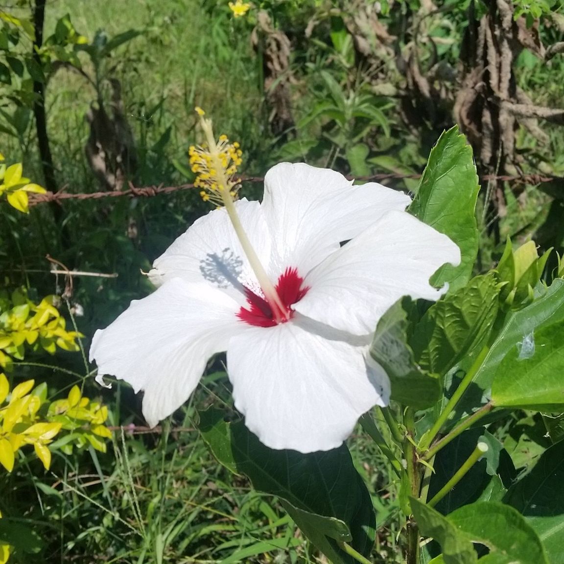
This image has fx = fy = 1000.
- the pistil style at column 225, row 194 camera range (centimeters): 37.8
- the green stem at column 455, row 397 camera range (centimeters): 34.6
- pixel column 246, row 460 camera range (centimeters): 38.7
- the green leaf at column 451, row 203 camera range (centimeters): 36.5
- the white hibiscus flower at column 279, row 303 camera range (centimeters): 37.2
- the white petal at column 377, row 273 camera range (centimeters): 33.2
